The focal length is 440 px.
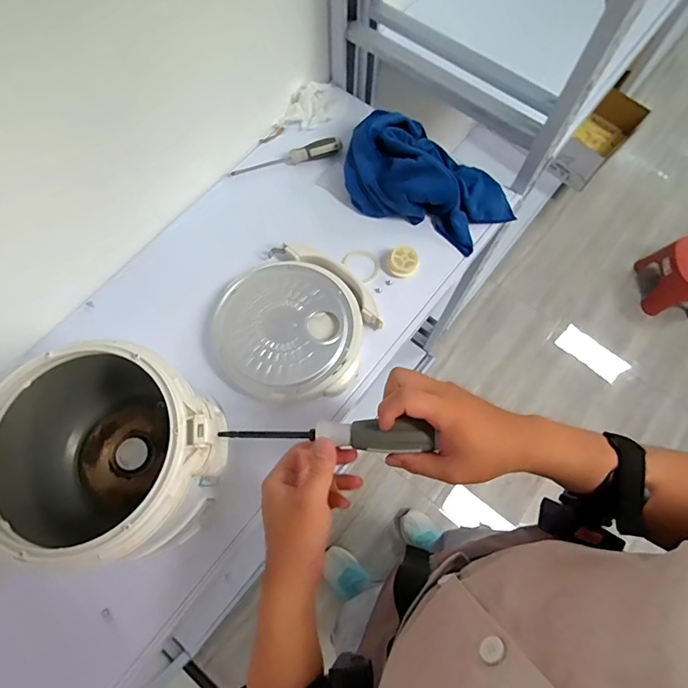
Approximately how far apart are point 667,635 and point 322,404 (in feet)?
1.439

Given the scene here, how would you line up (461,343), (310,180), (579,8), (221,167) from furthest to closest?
1. (461,343)
2. (221,167)
3. (310,180)
4. (579,8)

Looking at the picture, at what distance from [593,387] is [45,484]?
1.875 metres

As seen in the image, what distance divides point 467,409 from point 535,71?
1.800 ft

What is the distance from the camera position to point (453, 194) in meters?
0.660

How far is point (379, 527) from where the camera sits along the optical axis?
1.471 metres

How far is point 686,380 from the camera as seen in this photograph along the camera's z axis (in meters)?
1.651

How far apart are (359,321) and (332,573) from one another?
1.041 meters

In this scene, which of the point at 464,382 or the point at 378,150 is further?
the point at 464,382

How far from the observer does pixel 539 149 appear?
0.656 metres

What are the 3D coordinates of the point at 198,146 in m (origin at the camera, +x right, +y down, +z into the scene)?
(-0.264, -0.359, 0.797)

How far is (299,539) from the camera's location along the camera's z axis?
0.354 m

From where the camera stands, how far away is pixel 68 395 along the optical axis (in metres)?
0.522

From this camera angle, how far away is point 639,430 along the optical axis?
66.69 inches

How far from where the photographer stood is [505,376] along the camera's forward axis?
1797 mm

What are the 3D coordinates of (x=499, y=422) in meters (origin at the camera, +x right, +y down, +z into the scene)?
(0.138, 0.070, 0.388)

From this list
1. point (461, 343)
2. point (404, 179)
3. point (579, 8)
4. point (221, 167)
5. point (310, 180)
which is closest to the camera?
point (579, 8)

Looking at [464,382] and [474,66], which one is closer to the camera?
[474,66]

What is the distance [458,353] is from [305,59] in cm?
123.9

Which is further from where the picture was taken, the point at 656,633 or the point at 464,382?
the point at 464,382

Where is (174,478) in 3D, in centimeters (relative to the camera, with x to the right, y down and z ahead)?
(-14.7, 11.7, 38.0)

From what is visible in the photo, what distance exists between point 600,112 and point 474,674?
2.218 metres

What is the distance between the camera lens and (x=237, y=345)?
57.8 cm
